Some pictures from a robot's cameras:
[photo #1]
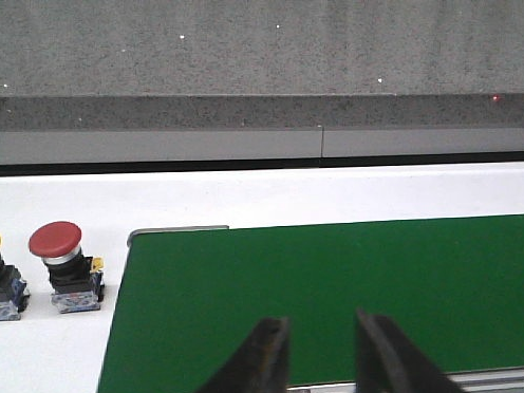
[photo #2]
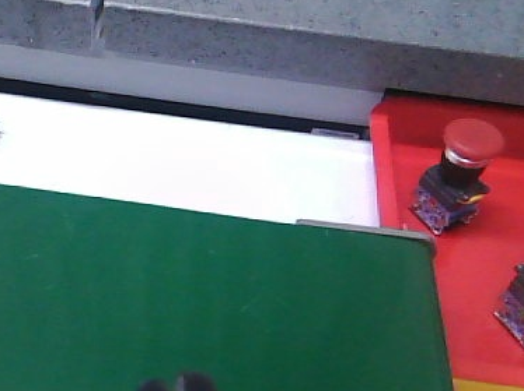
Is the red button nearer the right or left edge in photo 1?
Left
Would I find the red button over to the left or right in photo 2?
Right
